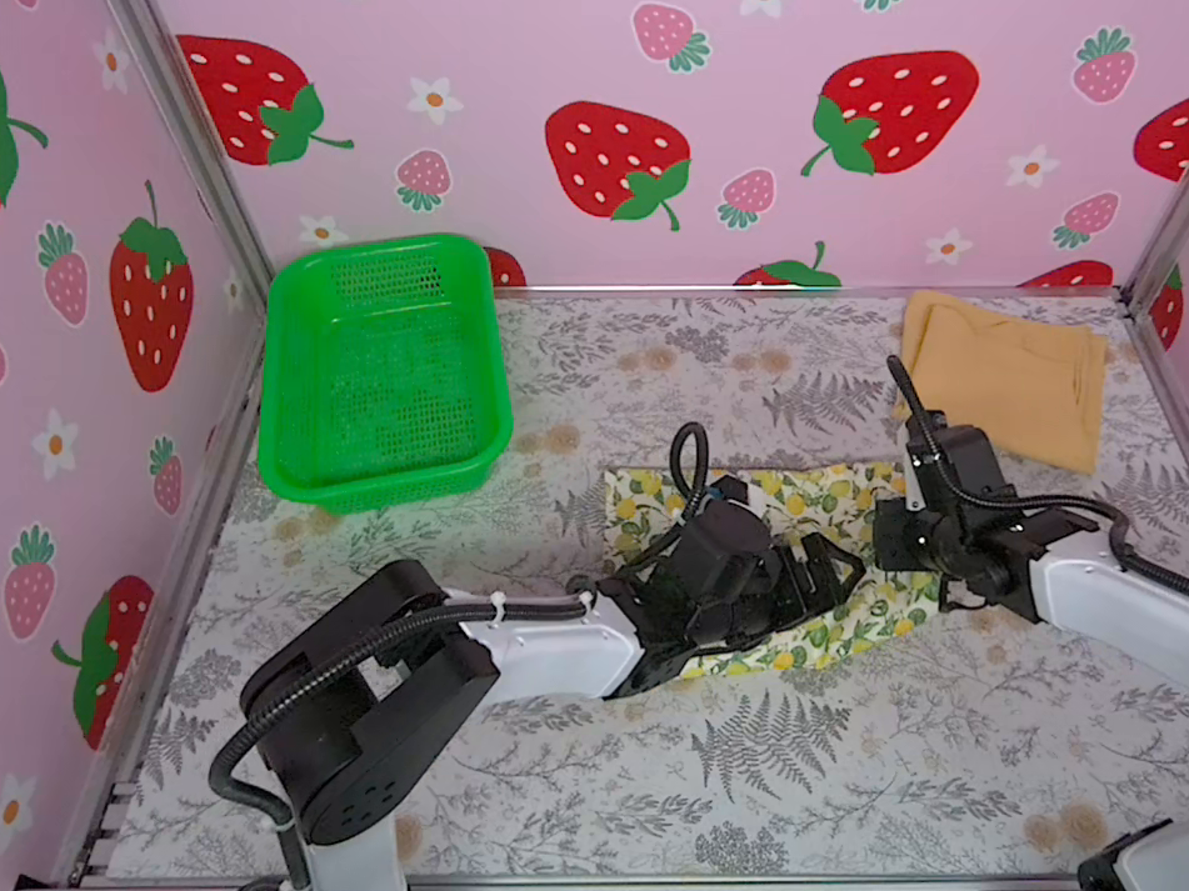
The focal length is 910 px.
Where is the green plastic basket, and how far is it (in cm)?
(384, 384), 113.8 cm
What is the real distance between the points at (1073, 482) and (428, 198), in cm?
85.6
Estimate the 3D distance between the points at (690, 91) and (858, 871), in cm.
81.2
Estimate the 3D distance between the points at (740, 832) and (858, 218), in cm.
74.0
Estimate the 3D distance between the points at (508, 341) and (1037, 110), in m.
0.704
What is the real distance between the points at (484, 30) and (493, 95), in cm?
8.5
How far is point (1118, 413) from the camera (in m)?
1.117
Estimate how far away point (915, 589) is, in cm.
85.8
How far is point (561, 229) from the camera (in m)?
1.185
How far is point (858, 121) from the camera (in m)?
1.087
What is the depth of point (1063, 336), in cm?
119.2
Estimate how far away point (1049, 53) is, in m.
1.025
